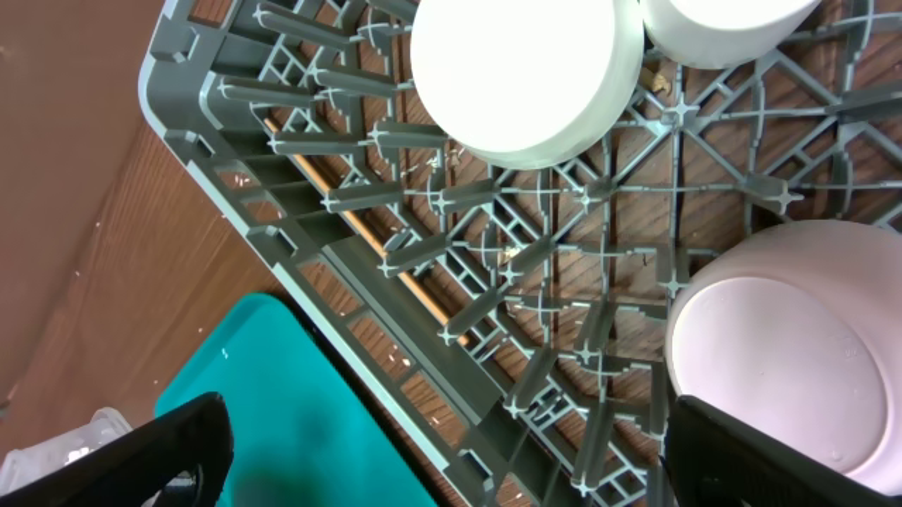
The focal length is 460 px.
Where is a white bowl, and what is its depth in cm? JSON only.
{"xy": [522, 71], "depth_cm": 20.5}
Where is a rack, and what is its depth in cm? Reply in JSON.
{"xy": [451, 465], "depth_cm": 26.0}
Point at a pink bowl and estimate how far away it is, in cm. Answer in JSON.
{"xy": [789, 351], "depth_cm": 17.6}
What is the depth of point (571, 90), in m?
0.199
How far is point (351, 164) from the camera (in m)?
0.347
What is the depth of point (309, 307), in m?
0.280
